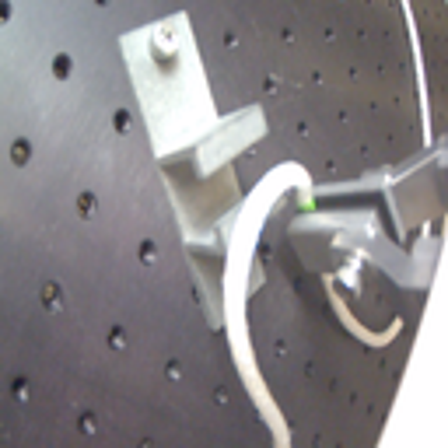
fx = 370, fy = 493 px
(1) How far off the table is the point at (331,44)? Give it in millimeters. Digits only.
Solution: 0
